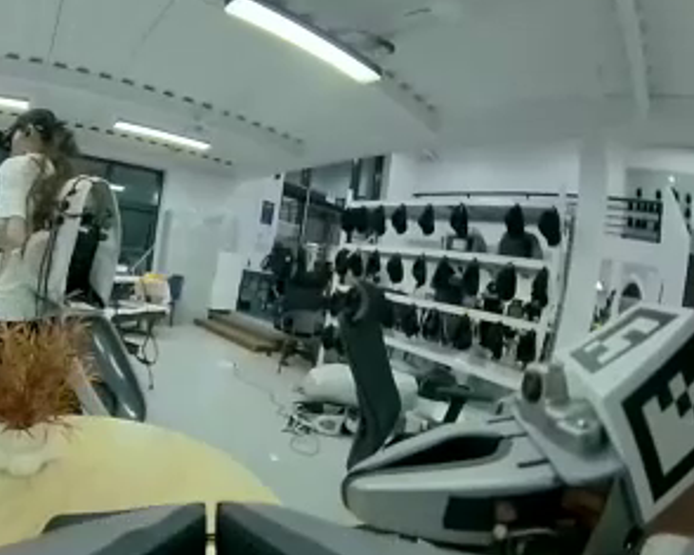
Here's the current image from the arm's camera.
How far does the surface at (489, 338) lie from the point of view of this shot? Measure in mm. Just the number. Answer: 2674
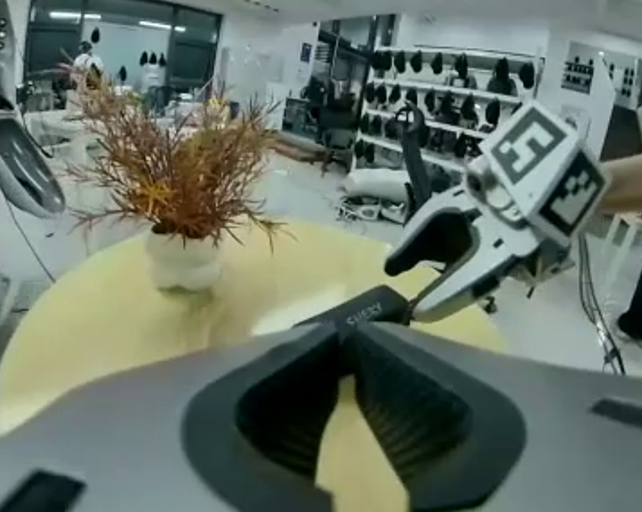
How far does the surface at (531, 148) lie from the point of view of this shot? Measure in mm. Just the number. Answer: 147
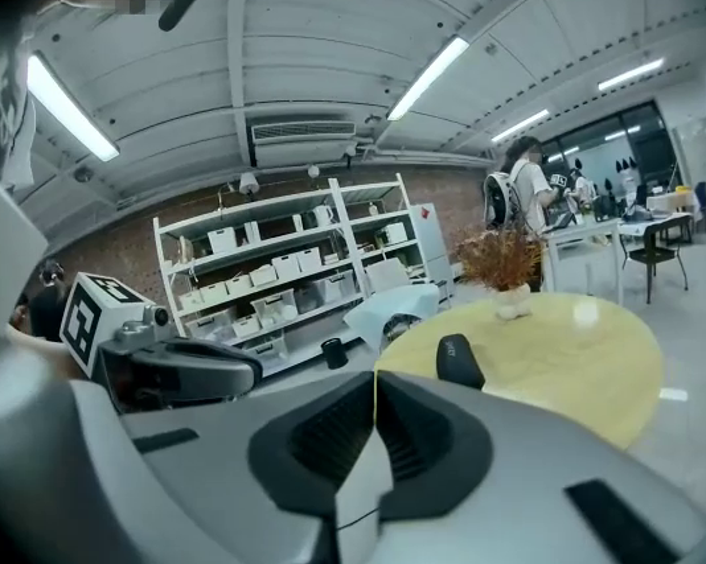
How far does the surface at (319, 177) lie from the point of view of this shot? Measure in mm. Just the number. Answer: 2794
